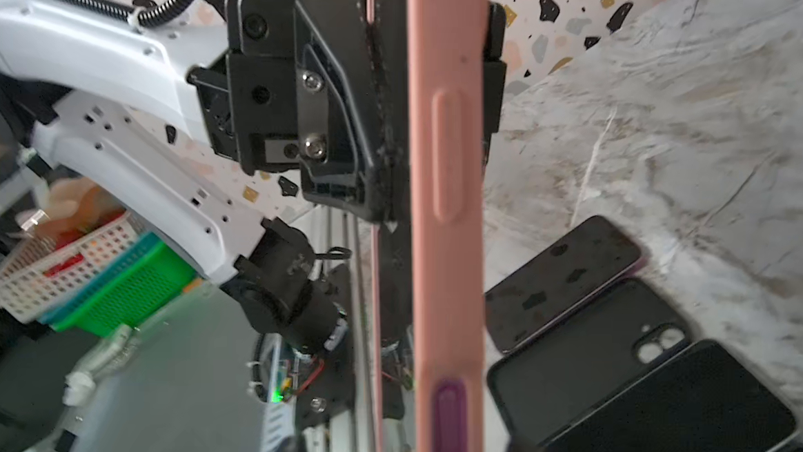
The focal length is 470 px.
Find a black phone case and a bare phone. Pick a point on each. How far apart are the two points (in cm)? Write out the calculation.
Black phone case: at (577, 366), depth ≈ 35.5 cm
Bare phone: at (697, 424), depth ≈ 28.8 cm
Offset in the image plane ≈ 5.1 cm
Depth offset = 35.5 - 28.8 = 6.7 cm
Total distance = sqrt(offset in the image plane^2 + depth offset^2) = sqrt(5.1^2 + 6.7^2) = 8.4 cm
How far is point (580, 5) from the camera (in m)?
0.713
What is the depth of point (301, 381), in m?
0.498
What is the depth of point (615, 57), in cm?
61.8
